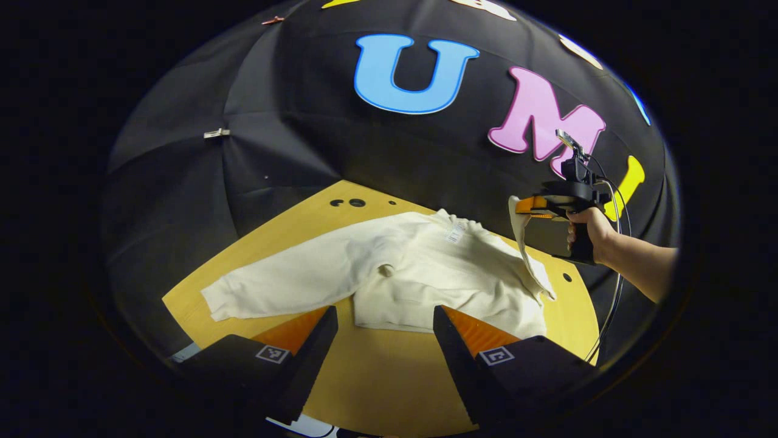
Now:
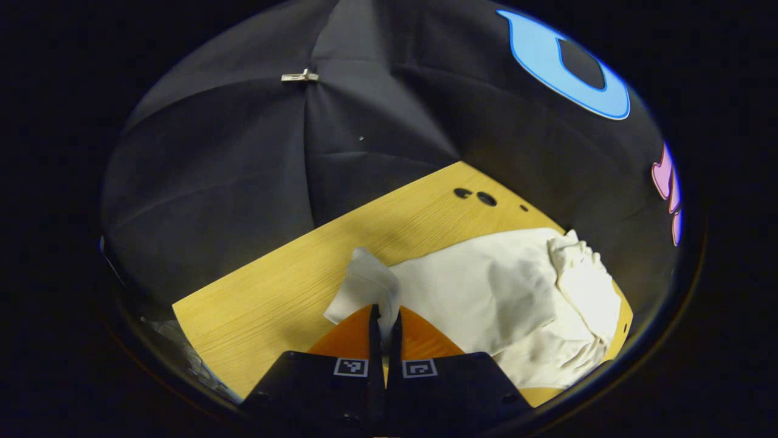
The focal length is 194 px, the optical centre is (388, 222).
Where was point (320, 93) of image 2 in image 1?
[232, 145]
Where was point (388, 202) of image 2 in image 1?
[281, 218]
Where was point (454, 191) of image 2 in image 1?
[330, 202]
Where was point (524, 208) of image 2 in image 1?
[392, 202]
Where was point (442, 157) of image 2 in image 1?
[327, 180]
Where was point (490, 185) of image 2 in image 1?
[363, 192]
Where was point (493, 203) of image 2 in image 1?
[363, 204]
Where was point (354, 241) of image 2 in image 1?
[262, 242]
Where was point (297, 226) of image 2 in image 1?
hidden
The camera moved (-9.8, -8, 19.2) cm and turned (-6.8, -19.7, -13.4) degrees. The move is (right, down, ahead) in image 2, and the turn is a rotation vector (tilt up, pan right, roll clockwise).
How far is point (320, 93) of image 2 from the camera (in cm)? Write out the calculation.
In image 1: (232, 145)
Lens distortion: too large to triangulate
Depth by eye ≈ 41.9 cm
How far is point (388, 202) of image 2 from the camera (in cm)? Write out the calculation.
In image 1: (281, 218)
Lens distortion: too large to triangulate
Depth by eye ≈ 34.0 cm
